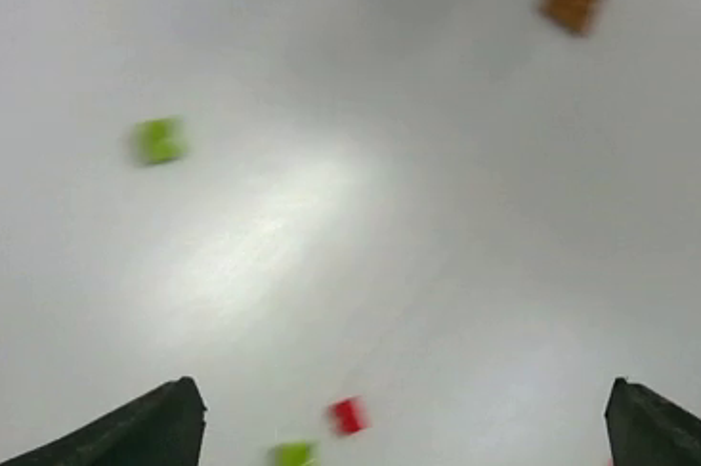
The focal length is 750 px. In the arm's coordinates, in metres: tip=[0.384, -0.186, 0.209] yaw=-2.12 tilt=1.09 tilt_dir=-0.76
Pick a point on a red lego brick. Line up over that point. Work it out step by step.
Red lego brick: at (348, 419)
Where the gripper would land: (243, 422)
Offset right in the image ≈ 0.048 m
Offset up in the image ≈ 0.002 m
Image right, in the arm's axes = (cos(yaw), sin(yaw)) = (cos(-2.12), sin(-2.12)) = (-0.522, -0.853)
Image up, in the arm's axes = (-sin(yaw), cos(yaw)) = (0.853, -0.522)
Move = offset right × image right + offset up × image up = 0.048 × (-0.522, -0.853) + 0.002 × (0.853, -0.522) = (-0.023, -0.042) m
New position = tip + move = (0.384, -0.186) + (-0.023, -0.042) = (0.361, -0.228) m
Length of the move = √((-0.023)² + (-0.042)²) = 0.048 m
Lined up already (within 0.02 m)? 0.048 ≥ 0.02, so no
